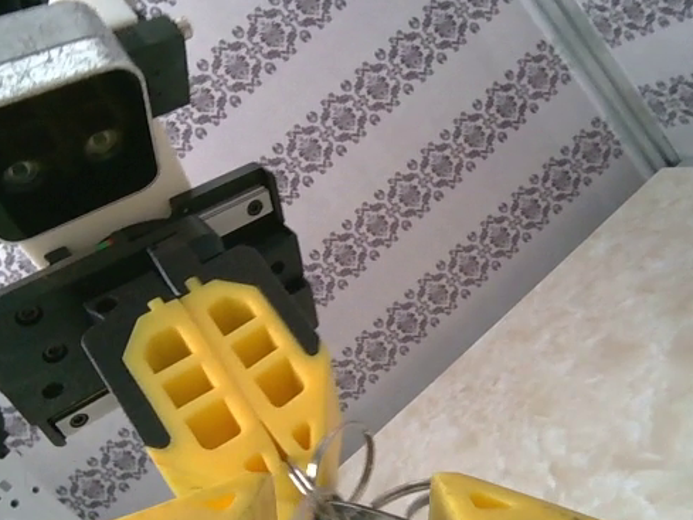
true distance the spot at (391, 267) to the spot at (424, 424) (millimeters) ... 219
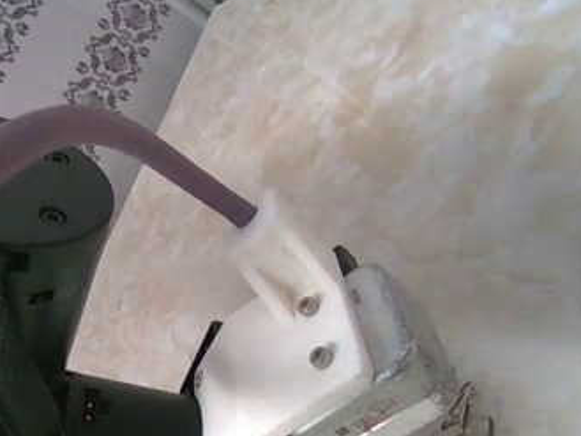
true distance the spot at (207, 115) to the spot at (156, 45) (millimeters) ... 206
